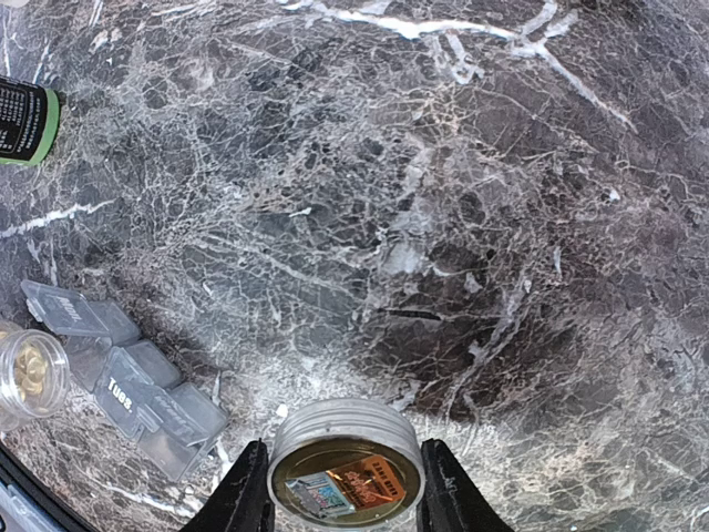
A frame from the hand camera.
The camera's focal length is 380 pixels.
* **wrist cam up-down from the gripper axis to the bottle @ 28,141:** Up: 85mm
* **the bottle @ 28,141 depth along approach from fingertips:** 104mm
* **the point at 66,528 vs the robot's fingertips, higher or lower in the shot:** Lower
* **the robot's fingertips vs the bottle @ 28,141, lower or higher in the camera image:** Lower
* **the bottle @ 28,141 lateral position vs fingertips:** Left: 175mm
